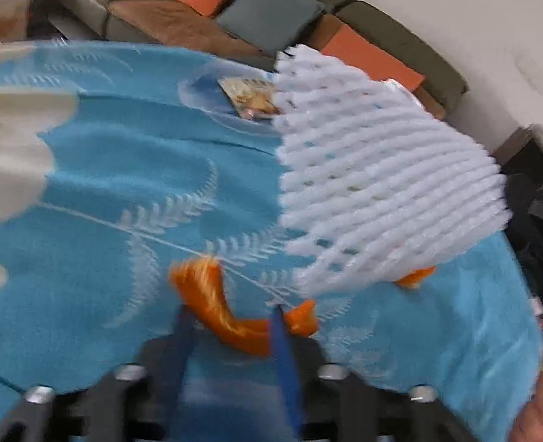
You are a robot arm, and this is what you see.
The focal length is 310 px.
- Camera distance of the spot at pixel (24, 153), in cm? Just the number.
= 11.5
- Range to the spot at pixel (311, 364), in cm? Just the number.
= 8.2
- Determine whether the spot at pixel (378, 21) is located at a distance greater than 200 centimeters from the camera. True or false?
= false
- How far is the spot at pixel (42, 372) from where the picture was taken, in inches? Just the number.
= 3.0
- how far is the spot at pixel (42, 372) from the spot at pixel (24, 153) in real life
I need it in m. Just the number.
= 0.108
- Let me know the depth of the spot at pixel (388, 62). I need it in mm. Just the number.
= 1057
